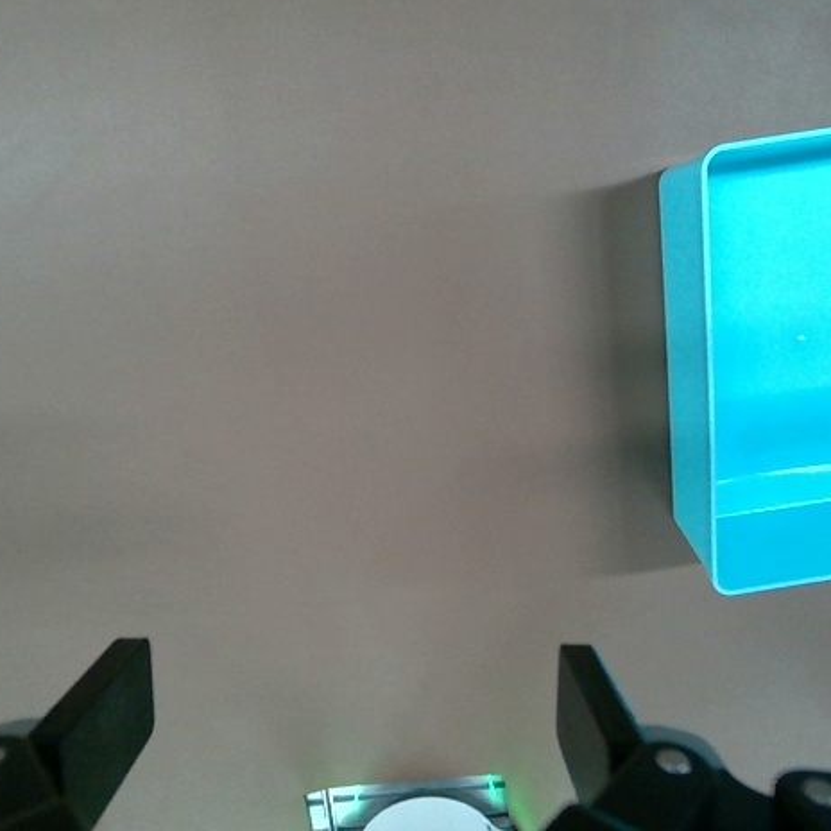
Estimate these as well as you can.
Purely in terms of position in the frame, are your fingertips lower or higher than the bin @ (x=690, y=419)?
Lower

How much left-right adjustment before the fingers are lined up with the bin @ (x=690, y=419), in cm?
right by 23.4

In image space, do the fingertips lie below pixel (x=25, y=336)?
Yes

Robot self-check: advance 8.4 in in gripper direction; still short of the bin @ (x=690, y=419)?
Yes

